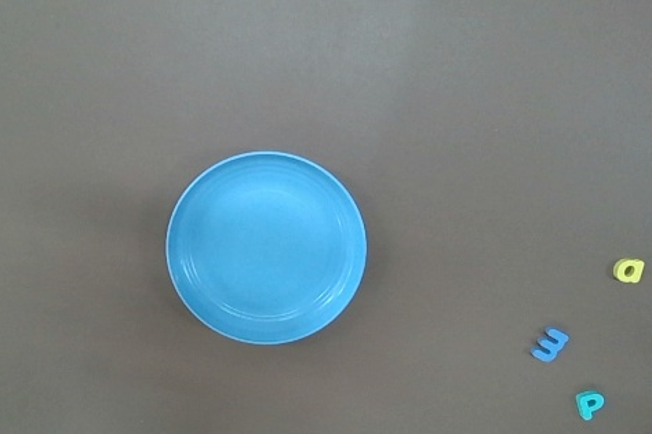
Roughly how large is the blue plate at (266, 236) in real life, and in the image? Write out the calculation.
Real size ~ 19.5 cm
Edges: (167, 248), (365, 248)
Size in the image = 365 - 167 = 198 px
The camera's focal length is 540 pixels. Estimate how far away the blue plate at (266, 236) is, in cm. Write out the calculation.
Depth = focal length * real size / size in the image = 540 * 19.5 / 198 = 53.2 cm
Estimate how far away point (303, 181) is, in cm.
52.3
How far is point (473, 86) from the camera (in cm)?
50.2
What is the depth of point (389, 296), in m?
0.563
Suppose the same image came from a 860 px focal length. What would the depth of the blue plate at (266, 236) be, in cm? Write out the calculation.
Depth = focal length * real size / size in the image = 860 * 19.5 / 198 = 84.7 cm
